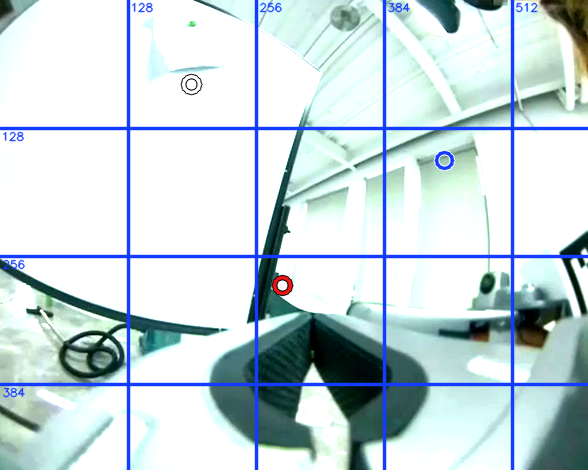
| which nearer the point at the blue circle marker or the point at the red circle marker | The point at the blue circle marker |
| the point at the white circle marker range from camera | 0.28 m |
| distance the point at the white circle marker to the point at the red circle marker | 2.29 m |
